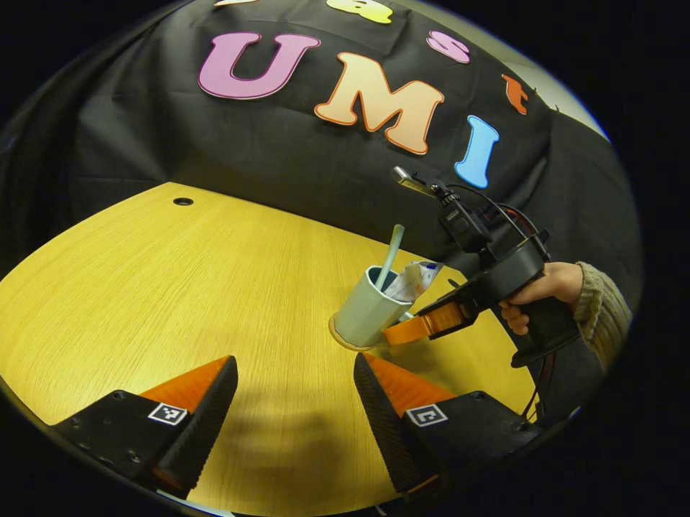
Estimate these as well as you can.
Which of the two, point (440, 150) or point (324, 413), is further from the camera?
Point (440, 150).
Give me the range from the camera to point (418, 340). I need it in mm.
381mm.
Distance from camera to point (393, 276): does it exceed 800mm? Reply YES or NO.
NO.
distance camera point (486, 277)
I need it in mm.
194mm.
Range to point (358, 184)? I need it in mm.
653mm.
If I'm looking through this camera, how far away is point (134, 119)? I need it in mm.
315mm.
Distance from point (440, 150) to point (134, 119)? I need it in mm.
944mm.
